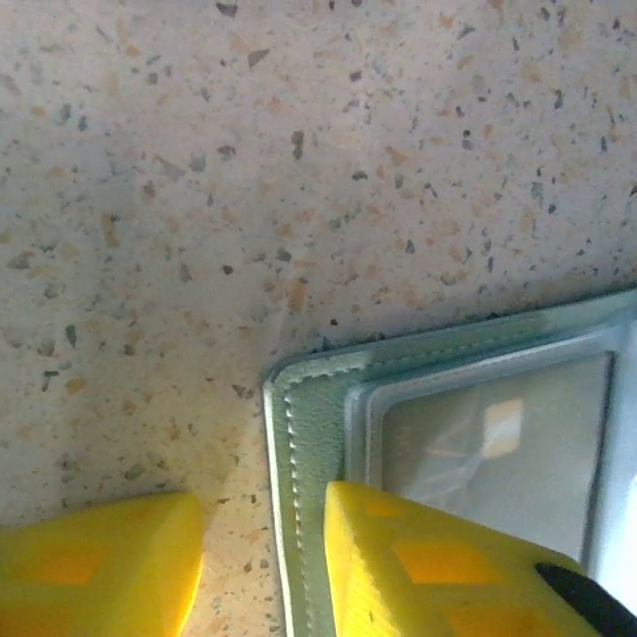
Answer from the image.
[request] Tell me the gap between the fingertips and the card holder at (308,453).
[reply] 1.4 cm
